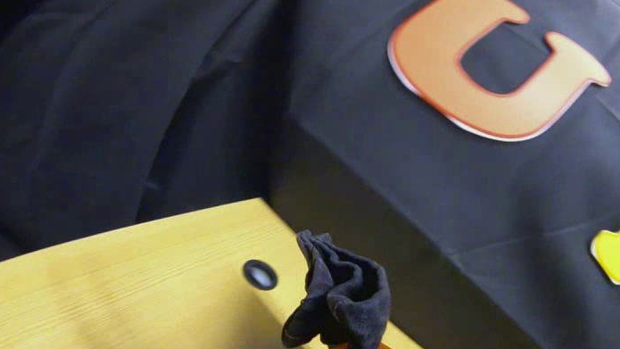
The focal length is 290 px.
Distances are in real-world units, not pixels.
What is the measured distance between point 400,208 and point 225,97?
392 mm

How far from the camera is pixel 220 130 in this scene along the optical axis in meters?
0.533

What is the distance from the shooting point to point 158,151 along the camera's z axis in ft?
1.738

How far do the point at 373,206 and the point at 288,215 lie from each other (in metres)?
0.167

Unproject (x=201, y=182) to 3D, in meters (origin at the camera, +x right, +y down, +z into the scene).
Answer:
(-0.228, 0.010, 0.569)

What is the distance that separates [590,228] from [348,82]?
1.385 feet

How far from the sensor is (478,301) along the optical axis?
0.315m

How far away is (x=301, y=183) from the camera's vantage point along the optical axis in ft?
1.514

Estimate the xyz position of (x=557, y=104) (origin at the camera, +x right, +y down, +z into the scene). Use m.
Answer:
(0.322, -0.135, 0.275)

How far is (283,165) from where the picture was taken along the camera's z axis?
48.0 cm

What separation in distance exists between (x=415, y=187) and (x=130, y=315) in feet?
1.240

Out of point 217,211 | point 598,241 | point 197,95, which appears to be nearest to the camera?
point 598,241

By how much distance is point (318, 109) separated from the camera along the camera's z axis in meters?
0.428

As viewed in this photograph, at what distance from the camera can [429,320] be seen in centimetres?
36.1

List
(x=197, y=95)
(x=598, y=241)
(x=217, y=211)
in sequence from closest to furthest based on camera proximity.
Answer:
1. (x=598, y=241)
2. (x=217, y=211)
3. (x=197, y=95)

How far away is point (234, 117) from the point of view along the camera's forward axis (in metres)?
0.521

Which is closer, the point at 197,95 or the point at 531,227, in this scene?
the point at 531,227

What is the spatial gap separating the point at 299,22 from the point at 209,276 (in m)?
0.465

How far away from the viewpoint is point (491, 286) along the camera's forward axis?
1.004 feet

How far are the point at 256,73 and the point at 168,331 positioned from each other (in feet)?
1.521

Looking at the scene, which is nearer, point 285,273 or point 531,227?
point 531,227

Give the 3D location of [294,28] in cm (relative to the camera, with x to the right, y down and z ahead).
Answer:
(-4.0, -29.5, 44.5)

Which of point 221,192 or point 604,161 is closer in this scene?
point 604,161
